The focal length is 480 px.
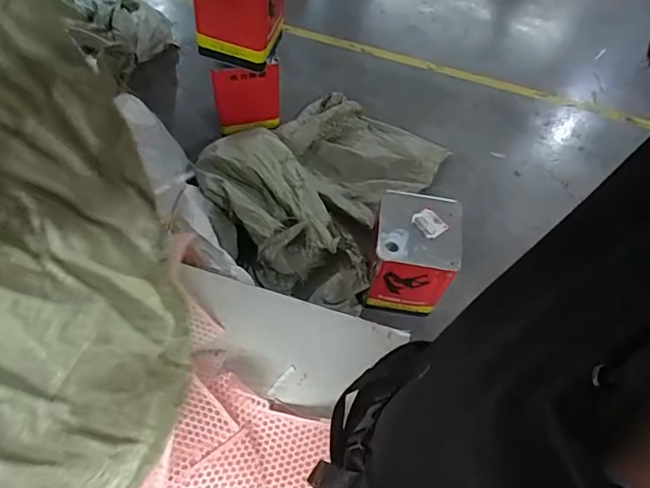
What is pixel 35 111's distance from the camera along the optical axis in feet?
0.998

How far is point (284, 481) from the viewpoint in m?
0.623

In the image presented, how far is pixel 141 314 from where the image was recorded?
405 mm

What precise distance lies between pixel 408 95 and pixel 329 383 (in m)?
1.485

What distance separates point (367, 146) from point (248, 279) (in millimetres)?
887

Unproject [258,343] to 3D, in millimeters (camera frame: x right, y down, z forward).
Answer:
(-100, 151, 725)

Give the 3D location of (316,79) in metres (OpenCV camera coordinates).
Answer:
(-0.034, -0.660, 1.932)

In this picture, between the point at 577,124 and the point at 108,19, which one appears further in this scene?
the point at 577,124

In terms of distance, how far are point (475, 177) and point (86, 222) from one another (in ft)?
5.345

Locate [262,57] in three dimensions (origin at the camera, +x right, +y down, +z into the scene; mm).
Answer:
(-196, -587, 1512)

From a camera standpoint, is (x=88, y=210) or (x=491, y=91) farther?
(x=491, y=91)

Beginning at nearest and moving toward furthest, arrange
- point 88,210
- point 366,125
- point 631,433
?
point 631,433 → point 88,210 → point 366,125

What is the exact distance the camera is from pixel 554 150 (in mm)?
1941

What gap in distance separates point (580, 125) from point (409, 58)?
780 mm

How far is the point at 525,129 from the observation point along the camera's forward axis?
6.457 feet

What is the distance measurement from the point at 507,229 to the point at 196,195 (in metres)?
1.079

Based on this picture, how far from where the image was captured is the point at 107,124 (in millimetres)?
355

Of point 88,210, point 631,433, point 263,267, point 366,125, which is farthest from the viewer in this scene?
point 366,125

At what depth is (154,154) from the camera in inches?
59.45

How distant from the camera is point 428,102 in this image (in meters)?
1.931

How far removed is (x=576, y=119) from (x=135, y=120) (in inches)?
69.28

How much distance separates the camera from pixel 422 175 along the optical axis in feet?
5.744

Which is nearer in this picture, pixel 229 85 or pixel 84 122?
pixel 84 122
